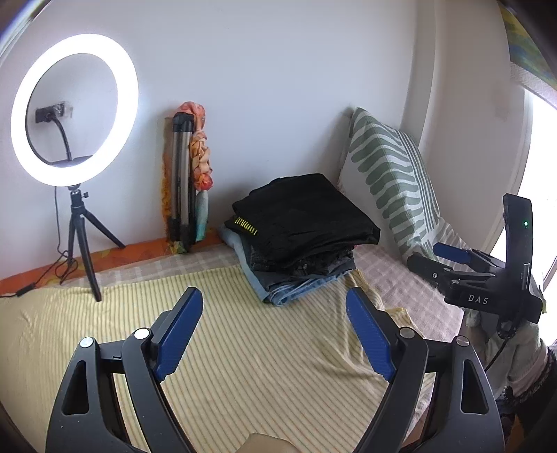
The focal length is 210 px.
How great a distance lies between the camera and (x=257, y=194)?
1.521 feet

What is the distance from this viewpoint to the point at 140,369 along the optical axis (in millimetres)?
50

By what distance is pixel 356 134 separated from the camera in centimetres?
64.4

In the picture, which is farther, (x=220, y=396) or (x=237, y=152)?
(x=237, y=152)

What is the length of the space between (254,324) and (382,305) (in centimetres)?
27.3

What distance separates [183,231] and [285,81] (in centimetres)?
45.8

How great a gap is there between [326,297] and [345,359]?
143 mm

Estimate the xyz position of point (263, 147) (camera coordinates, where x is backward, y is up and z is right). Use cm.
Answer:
(-54.3, 22.5, -3.2)

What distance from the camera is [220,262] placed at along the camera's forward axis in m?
0.457

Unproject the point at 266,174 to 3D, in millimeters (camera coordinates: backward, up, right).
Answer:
(-598, 161, -25)

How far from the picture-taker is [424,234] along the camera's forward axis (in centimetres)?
73.7

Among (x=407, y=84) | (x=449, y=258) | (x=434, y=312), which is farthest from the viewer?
(x=407, y=84)

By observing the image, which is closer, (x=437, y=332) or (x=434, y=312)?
(x=437, y=332)

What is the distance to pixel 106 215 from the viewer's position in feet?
1.215

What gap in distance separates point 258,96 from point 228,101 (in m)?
0.080

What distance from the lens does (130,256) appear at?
0.408 m

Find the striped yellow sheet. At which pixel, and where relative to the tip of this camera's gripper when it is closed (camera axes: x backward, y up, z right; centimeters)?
(244, 348), offset (-16.2, -14.9, -4.8)

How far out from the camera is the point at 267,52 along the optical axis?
38.7cm
